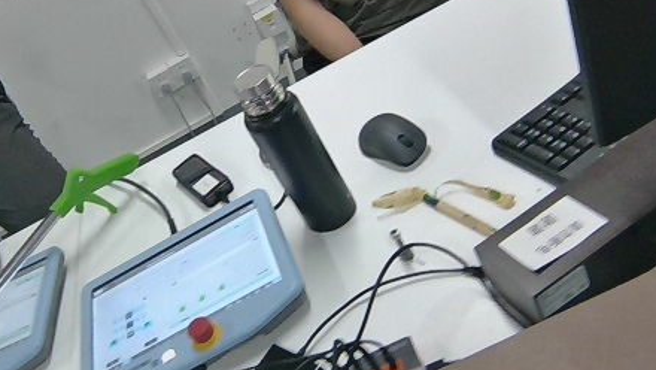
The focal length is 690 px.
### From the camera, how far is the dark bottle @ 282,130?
77.1 centimeters

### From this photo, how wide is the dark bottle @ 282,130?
6.5 centimeters

